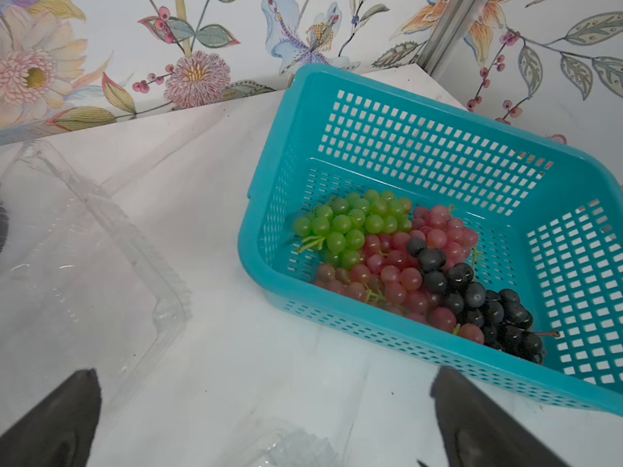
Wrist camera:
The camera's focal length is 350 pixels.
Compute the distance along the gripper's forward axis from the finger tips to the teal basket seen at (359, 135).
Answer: roughly 0.328 meters
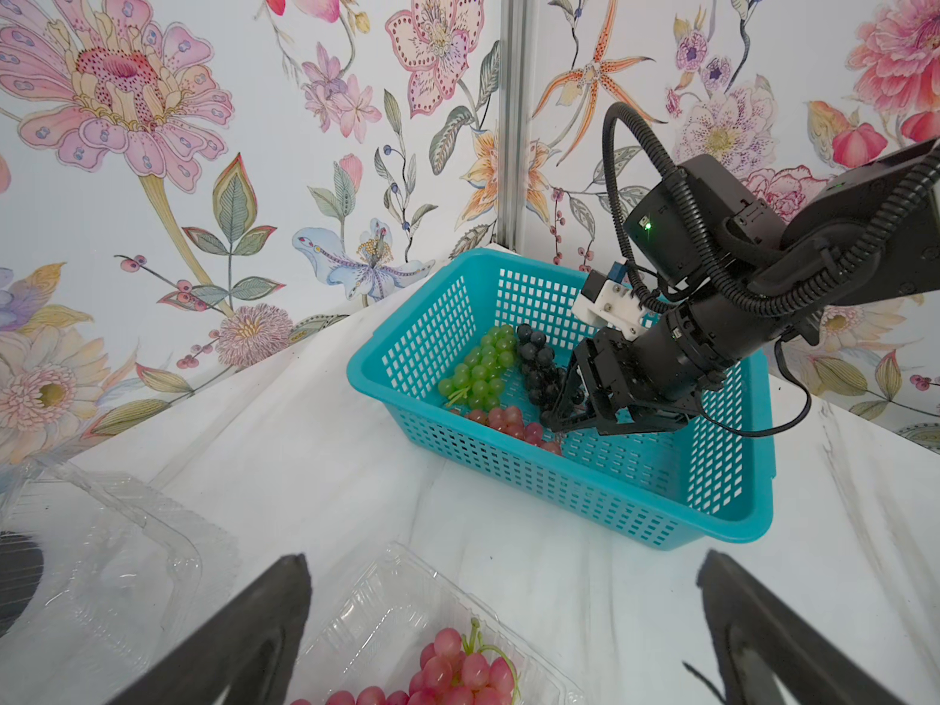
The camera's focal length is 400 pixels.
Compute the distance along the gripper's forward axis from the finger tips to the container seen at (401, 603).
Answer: roughly 0.138 meters
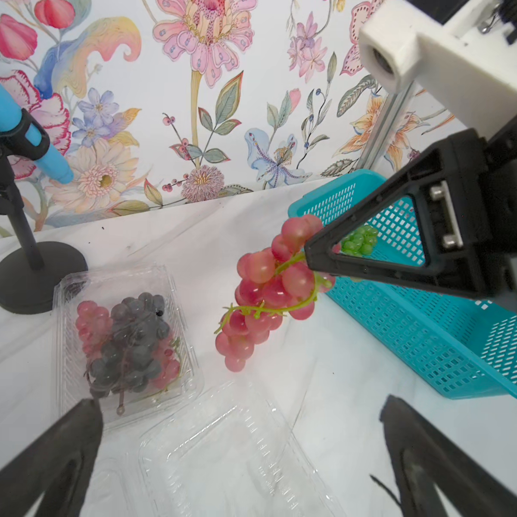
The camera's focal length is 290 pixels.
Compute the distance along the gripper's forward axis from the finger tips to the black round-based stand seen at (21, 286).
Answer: roughly 0.247 meters
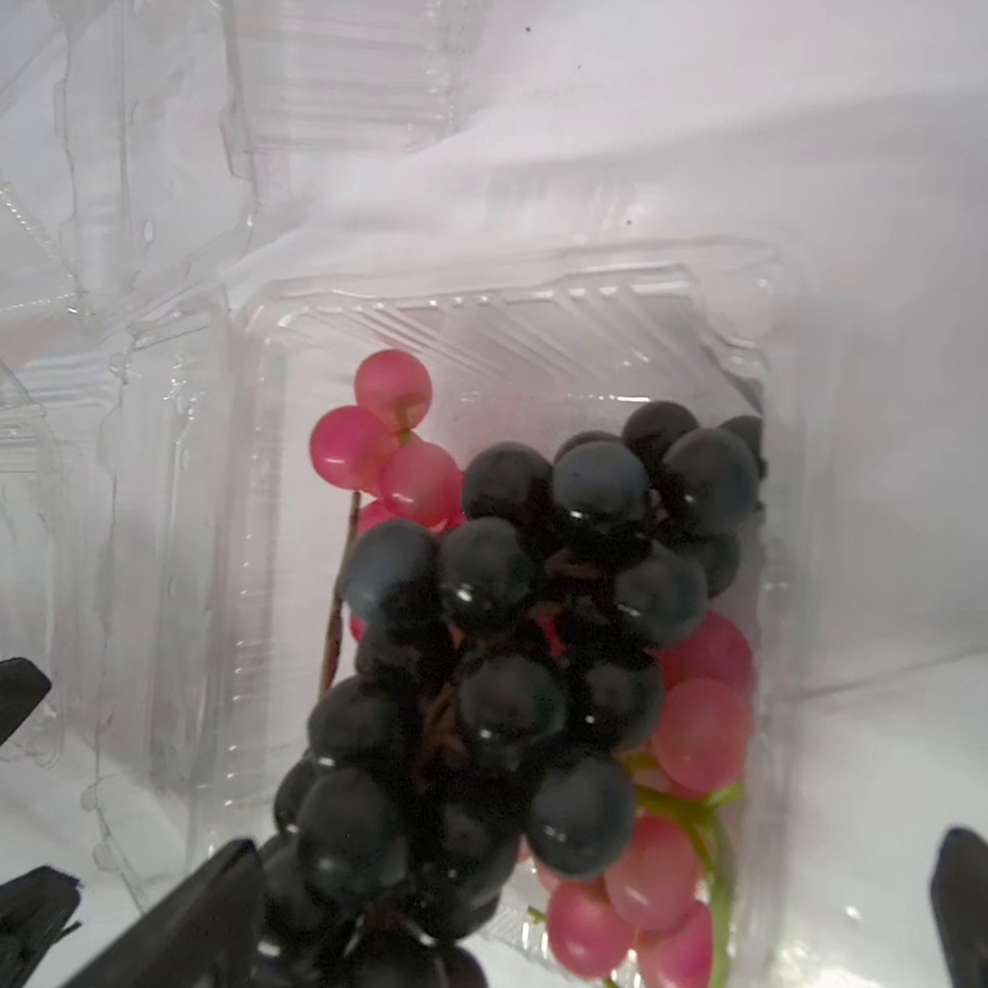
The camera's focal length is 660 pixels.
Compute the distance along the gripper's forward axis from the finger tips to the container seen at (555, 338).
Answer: roughly 0.114 meters
